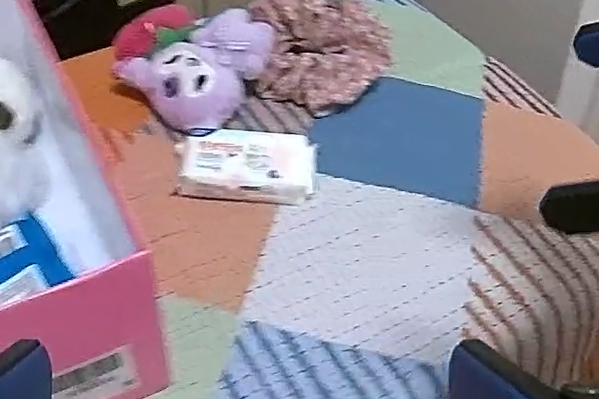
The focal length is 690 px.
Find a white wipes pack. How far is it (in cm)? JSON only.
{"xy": [247, 163], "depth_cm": 42.3}
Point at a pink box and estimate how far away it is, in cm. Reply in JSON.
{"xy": [105, 319], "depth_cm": 27.5}
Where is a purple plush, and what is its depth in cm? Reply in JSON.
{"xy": [197, 74], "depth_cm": 46.6}
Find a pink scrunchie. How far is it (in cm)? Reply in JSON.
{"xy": [317, 46], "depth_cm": 48.5}
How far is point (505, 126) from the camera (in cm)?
47.6
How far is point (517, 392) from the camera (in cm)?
10.1
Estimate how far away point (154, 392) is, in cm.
33.8
